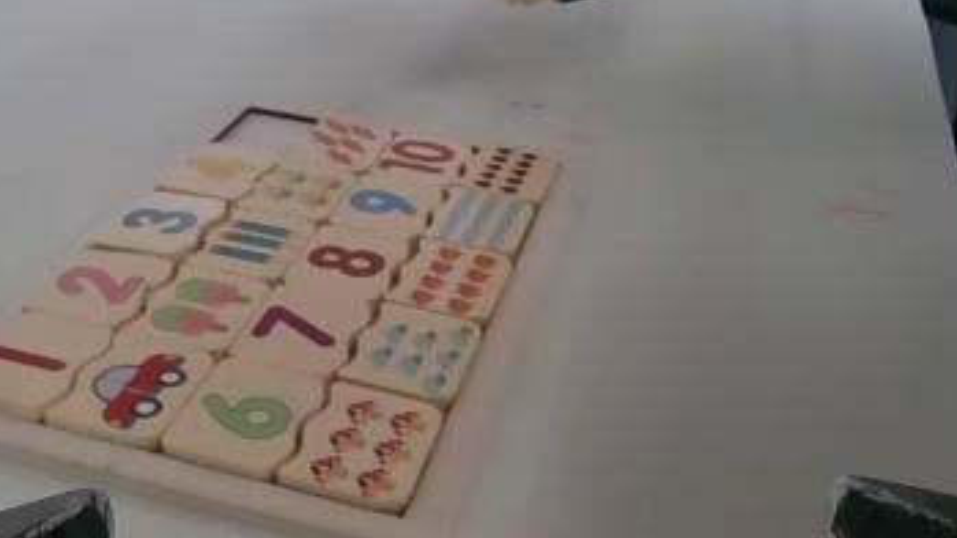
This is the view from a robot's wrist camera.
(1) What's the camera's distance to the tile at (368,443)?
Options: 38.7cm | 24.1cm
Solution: 24.1cm
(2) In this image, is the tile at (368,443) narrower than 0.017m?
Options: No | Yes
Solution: No
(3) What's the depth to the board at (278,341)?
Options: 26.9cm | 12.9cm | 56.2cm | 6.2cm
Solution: 26.9cm
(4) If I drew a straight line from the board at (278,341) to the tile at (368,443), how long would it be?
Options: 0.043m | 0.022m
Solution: 0.043m
